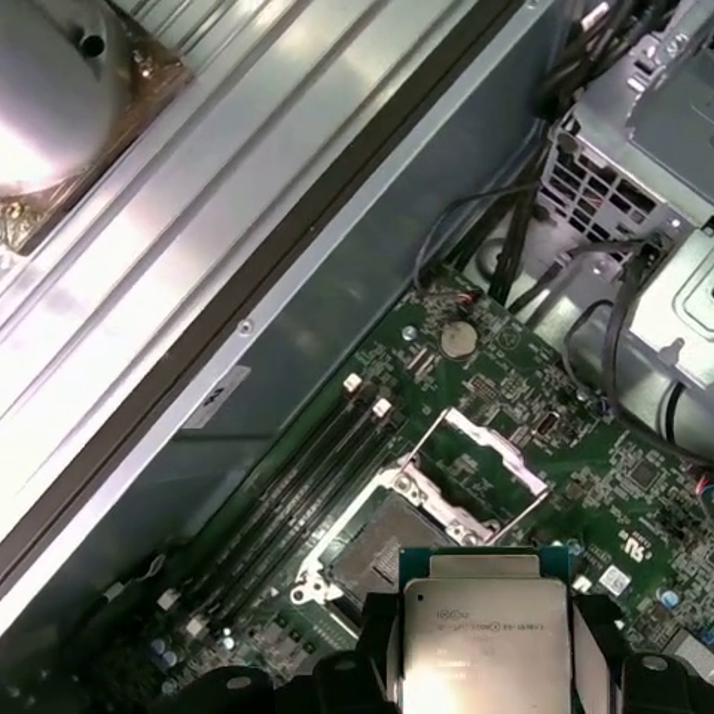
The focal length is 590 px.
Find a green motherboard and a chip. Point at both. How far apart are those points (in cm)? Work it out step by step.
Green motherboard: at (446, 350), depth ≈ 31.9 cm
Chip: at (363, 568), depth ≈ 31.1 cm
Offset across the image ≈ 12.4 cm
Depth offset = 31.9 - 31.1 = 0.8 cm
Straight-line distance = sqrt(offset across the image^2 + depth offset^2) = sqrt(12.4^2 + 0.8^2) = 12.4 cm
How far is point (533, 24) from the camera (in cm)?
18.7
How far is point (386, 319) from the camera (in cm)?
32.8
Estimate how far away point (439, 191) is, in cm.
25.7
